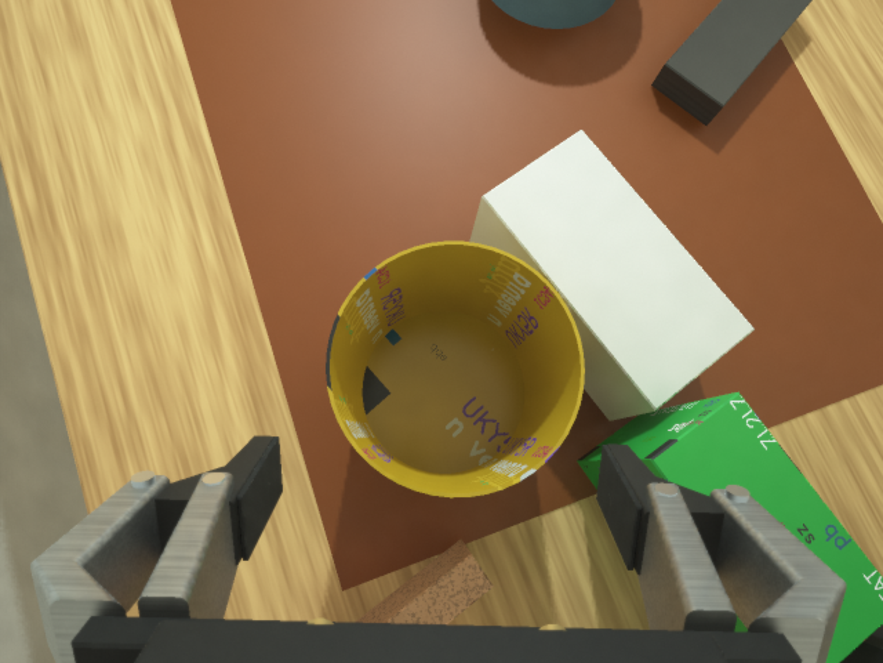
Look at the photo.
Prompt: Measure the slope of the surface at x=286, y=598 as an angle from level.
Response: Around 0°.

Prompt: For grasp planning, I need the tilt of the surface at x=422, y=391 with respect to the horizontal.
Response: Around 0°.

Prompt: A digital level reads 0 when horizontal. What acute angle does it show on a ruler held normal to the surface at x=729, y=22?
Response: Around 90°.

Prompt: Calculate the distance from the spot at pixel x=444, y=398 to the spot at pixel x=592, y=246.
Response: Around 10.7cm.

